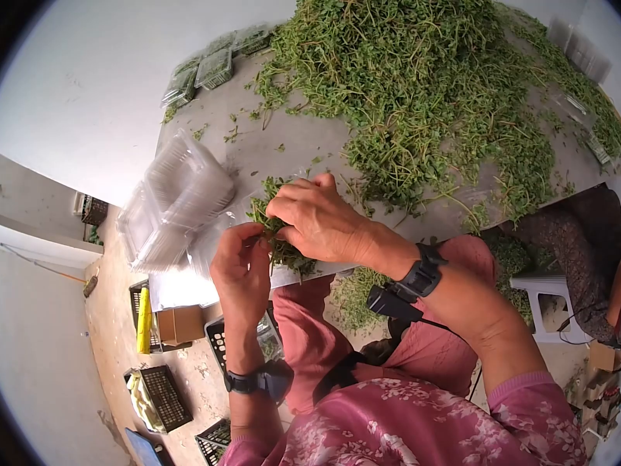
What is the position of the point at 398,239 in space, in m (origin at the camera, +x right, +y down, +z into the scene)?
(0.095, 0.007, 0.246)

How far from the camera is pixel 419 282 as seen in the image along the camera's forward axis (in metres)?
0.229

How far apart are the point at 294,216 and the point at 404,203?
0.563ft

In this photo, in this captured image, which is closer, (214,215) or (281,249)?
(281,249)

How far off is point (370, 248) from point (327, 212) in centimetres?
5.8

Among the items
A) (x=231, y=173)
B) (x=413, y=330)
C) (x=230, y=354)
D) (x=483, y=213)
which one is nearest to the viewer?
(x=230, y=354)

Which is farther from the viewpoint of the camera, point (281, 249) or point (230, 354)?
point (281, 249)

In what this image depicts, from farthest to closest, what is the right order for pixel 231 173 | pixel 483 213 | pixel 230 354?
1. pixel 231 173
2. pixel 483 213
3. pixel 230 354

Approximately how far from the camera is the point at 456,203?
302 mm

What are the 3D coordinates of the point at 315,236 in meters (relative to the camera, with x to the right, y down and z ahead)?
(0.006, 0.004, 0.247)

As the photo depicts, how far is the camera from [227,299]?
0.800ft

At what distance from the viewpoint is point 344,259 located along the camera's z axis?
250mm

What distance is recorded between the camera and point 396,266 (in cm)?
23.5

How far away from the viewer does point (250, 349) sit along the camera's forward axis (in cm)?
25.8

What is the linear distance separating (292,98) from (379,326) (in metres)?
0.976

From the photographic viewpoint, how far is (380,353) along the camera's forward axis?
0.582 meters

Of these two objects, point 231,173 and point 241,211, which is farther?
point 231,173

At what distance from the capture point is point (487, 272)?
253 millimetres

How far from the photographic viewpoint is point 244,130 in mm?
462

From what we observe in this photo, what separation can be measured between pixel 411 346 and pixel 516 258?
0.950 meters

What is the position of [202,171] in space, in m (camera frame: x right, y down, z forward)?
(-0.156, -0.088, 0.311)

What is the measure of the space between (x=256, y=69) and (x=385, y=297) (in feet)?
2.011

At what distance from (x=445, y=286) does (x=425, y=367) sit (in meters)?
0.198
